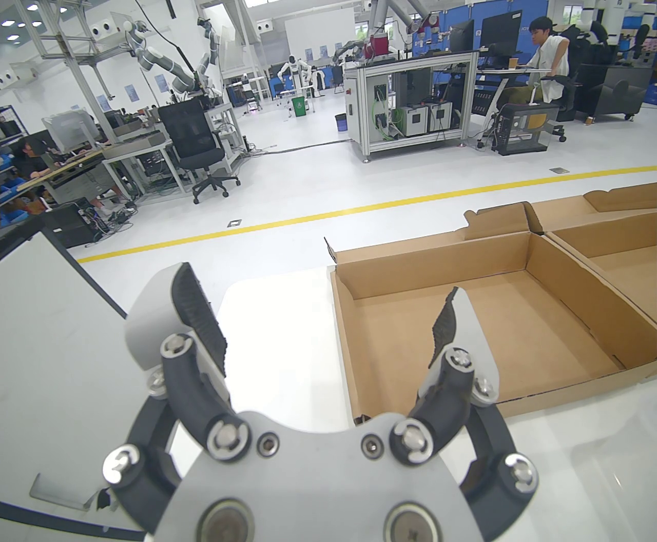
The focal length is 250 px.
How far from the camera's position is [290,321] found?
16.05 inches

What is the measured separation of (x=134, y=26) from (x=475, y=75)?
3951 millimetres

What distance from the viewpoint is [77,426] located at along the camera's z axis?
0.40m

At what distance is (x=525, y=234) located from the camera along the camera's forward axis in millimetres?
366

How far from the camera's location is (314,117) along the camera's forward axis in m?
5.05

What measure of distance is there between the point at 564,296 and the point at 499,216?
174mm

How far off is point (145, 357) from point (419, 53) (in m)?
4.06

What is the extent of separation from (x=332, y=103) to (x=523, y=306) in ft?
21.31

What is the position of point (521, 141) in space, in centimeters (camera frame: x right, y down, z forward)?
(222.5, -147.0, 256.7)

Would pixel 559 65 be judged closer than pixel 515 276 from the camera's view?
No

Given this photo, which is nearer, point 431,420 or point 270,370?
point 431,420

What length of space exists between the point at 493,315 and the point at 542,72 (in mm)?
3359

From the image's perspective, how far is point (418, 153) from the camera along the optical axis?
2.90m

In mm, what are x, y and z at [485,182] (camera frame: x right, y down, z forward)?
(1496, -829, 2158)

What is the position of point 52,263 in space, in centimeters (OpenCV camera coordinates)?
(-47.1, -1.9, 39.9)

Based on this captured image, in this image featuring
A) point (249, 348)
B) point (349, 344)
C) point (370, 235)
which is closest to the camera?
point (349, 344)

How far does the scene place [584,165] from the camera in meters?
2.13

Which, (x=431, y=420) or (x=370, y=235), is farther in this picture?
(x=370, y=235)

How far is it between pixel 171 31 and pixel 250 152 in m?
1.95

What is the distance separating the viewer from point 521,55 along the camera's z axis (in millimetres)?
2363

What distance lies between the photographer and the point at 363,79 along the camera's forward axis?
2.45 metres

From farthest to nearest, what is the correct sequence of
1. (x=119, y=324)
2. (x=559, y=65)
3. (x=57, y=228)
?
(x=57, y=228)
(x=559, y=65)
(x=119, y=324)

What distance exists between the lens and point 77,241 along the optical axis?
106.23 inches
